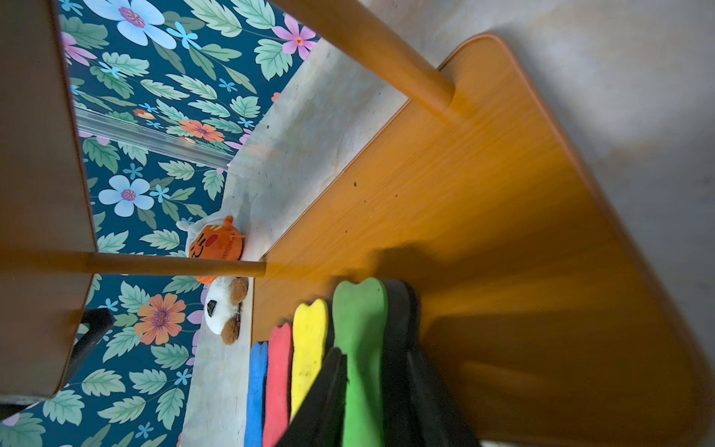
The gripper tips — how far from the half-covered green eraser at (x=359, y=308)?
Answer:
~1.8cm
